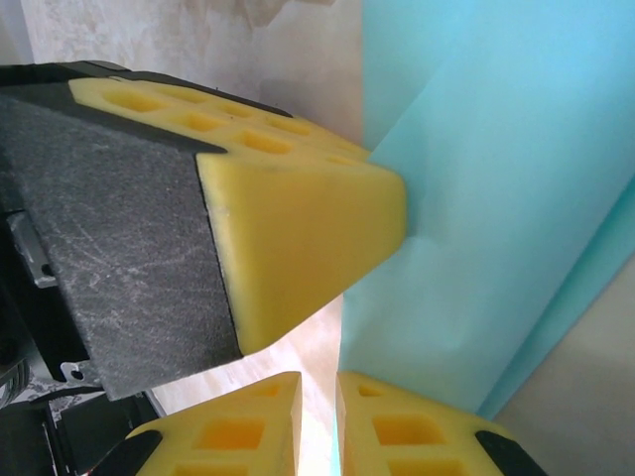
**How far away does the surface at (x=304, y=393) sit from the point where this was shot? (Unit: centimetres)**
The depth is 13.3 cm.

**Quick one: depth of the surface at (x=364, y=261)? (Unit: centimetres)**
Its depth is about 7.3 cm.

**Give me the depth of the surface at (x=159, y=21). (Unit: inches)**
Close to 6.2 in.

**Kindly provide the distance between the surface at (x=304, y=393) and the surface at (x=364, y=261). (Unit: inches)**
Close to 3.0 in.

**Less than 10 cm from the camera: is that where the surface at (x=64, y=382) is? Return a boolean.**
True

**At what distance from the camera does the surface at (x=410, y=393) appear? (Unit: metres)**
Close to 0.078 m.

